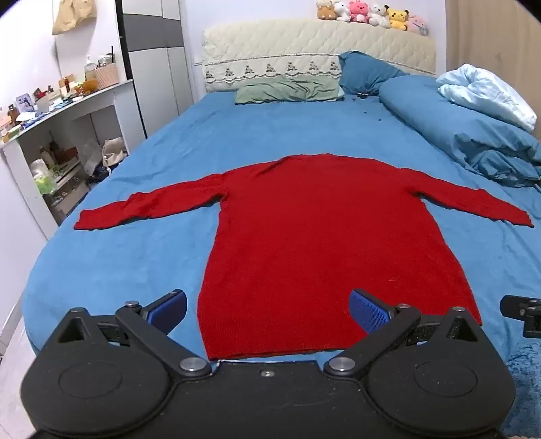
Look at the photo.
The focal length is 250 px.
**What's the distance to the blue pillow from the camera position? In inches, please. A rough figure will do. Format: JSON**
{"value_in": 49}

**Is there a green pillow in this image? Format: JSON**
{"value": true}

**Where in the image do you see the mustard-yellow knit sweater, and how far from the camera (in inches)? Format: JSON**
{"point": null, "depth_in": null}

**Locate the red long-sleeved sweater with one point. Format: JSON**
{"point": [304, 236]}

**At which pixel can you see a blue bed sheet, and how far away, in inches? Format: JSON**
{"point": [135, 263], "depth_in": 16}

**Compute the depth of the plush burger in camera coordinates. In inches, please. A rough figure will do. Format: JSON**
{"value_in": null}

